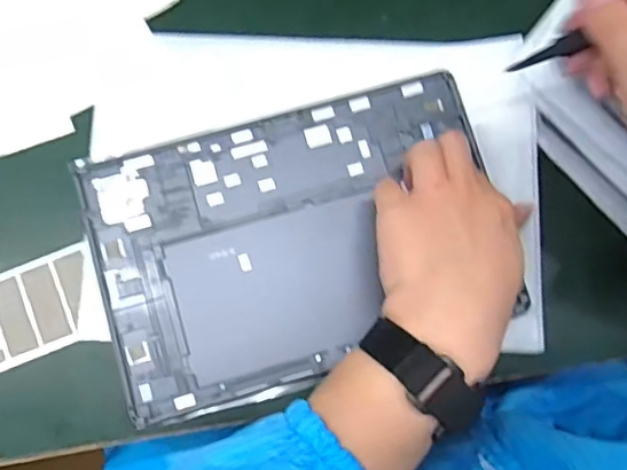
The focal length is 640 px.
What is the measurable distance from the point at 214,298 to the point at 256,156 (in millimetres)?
97

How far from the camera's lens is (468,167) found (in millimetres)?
366

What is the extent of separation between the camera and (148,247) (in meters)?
0.406

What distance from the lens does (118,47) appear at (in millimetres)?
431

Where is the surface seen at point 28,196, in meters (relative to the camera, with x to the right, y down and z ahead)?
(-0.188, -0.025, 0.419)

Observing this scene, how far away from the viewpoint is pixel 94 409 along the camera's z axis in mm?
391

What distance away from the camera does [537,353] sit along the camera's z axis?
40.4cm

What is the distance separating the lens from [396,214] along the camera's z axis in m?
0.349

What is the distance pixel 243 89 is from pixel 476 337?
0.228 m

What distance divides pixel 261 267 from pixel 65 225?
0.432 feet

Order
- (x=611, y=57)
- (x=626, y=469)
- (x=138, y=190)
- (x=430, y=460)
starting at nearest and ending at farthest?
1. (x=626, y=469)
2. (x=611, y=57)
3. (x=430, y=460)
4. (x=138, y=190)

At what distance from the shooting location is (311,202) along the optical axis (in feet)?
1.364

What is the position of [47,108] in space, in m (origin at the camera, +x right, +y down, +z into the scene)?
(-0.177, -0.084, 0.423)

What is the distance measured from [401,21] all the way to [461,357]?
251 mm

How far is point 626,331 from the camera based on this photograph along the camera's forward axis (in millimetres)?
409

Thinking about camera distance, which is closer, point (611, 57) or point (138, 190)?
point (611, 57)

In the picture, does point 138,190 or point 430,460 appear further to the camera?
point 138,190

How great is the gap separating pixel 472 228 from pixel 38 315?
0.271 meters

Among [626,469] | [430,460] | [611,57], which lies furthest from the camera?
[430,460]

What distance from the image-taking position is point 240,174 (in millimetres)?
419

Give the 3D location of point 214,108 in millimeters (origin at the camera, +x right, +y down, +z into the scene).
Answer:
(-66, -85, 427)

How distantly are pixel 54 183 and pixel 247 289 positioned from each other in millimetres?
145

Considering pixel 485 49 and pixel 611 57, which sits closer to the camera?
pixel 611 57
